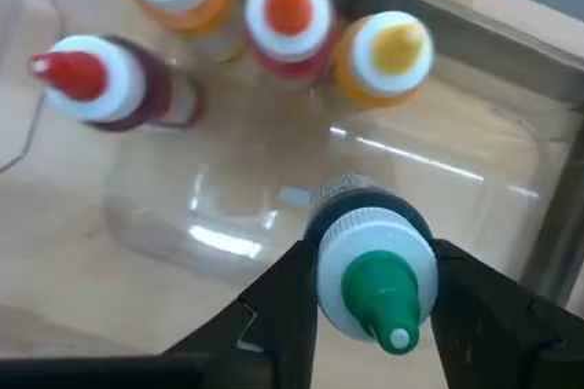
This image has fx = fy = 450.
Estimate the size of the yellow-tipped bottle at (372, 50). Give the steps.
Real size ≈ 3.2 cm
Edge pixels: (346, 30), (418, 85)
Size in the image = √((418 − 346)² + (85 − 30)²) = 91 px
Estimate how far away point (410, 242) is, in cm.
9.3
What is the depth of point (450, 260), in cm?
9.5
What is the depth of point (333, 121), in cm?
24.7
